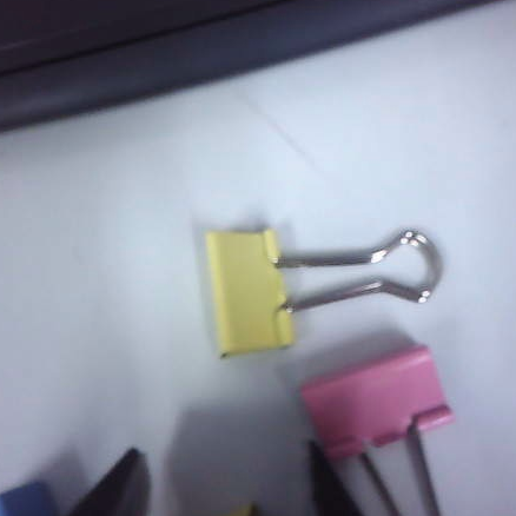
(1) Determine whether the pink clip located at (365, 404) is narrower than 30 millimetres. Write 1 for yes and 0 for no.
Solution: 1
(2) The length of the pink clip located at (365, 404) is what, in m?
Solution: about 0.024 metres
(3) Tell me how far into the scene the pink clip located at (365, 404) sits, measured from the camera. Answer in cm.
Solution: about 9.4 centimetres
